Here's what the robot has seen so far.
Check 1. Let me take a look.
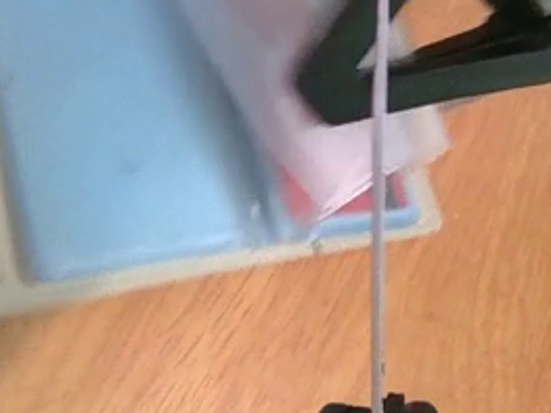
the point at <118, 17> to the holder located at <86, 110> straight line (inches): 1.2
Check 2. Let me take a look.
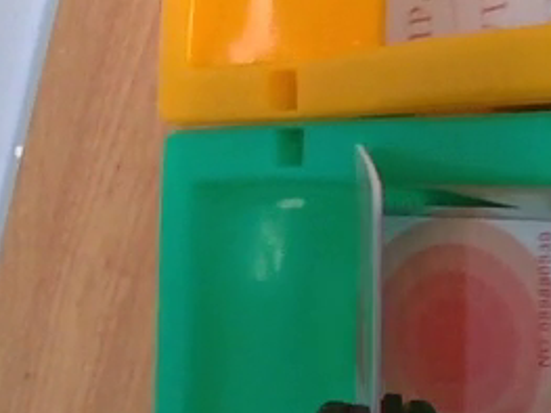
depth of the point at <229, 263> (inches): 6.3
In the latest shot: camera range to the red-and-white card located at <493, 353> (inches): 6.5
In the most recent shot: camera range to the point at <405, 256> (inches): 6.8
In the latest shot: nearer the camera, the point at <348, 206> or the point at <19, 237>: point at <348, 206>
